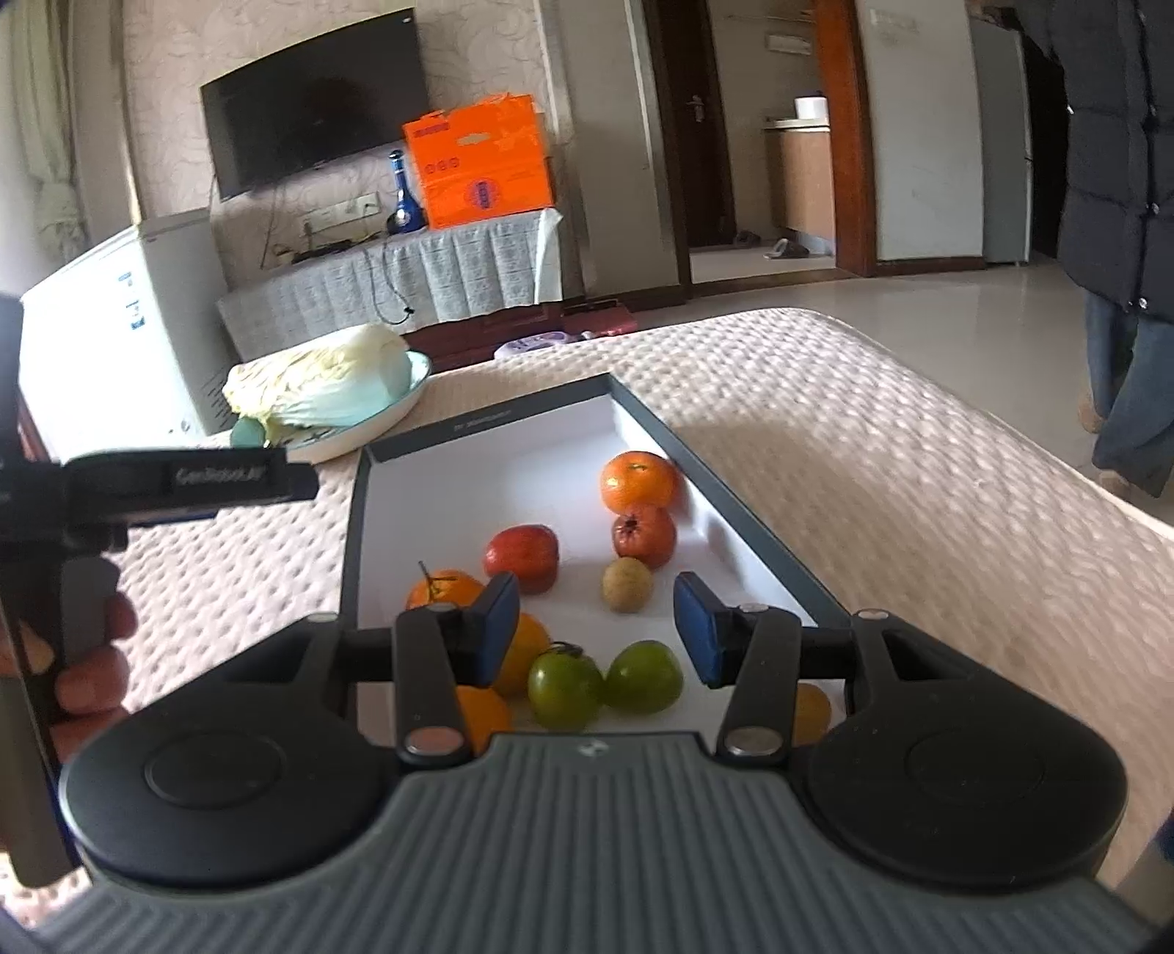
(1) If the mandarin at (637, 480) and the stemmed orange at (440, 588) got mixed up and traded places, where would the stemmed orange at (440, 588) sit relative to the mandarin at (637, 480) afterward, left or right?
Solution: right
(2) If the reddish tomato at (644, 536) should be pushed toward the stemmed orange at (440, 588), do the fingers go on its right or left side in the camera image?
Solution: right
